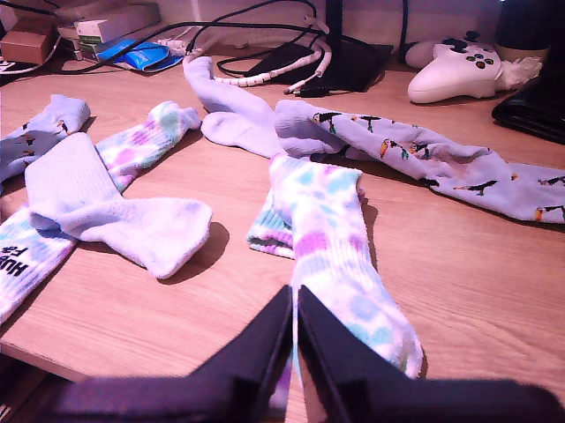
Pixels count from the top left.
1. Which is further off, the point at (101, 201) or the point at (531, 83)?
The point at (531, 83).
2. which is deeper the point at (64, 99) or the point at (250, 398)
The point at (64, 99).
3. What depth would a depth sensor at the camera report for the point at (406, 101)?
49.0 centimetres.
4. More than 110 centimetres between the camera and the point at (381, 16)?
No.
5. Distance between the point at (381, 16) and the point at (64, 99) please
46.9 centimetres.
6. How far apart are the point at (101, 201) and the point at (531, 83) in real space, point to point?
46.5 centimetres.
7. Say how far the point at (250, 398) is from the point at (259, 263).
22.1 centimetres.
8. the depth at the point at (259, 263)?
28.6 centimetres.
